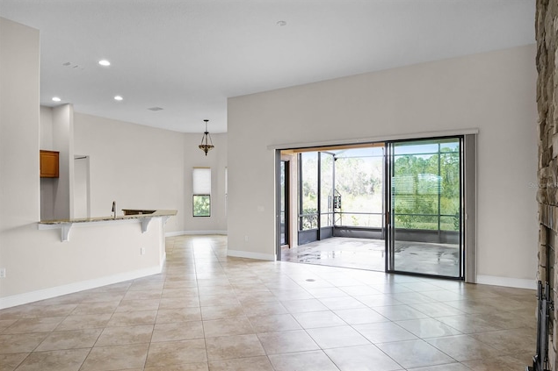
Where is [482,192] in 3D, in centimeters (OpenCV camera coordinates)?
(290, 10, 536)

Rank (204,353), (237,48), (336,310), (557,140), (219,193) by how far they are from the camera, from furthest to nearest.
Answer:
(219,193), (237,48), (336,310), (204,353), (557,140)

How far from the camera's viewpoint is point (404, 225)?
6027 mm

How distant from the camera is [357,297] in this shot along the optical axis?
474 centimetres

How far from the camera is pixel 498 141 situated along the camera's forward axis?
5245mm

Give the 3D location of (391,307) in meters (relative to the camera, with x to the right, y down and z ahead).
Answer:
(1.30, 1.41, 4.34)

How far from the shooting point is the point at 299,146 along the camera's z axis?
23.1 ft

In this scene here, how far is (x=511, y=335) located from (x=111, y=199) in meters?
9.12

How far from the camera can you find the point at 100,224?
5412mm

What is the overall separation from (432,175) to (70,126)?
755cm

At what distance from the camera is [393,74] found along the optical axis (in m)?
6.04

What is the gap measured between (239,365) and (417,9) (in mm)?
3976

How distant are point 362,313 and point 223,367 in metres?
1.82

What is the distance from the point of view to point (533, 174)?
5008mm

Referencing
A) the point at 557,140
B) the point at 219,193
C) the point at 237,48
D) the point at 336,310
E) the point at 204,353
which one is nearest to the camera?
the point at 557,140

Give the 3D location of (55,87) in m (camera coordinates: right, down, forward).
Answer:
(-4.18, -1.84, 7.04)

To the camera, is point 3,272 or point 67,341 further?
point 3,272

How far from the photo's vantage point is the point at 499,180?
17.2ft

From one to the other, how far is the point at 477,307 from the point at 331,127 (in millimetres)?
3637

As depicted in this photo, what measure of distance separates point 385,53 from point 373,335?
386 cm

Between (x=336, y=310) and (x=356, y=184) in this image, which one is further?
(x=356, y=184)

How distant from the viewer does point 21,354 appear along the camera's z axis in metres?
3.12

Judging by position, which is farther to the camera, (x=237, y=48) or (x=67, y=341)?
(x=237, y=48)
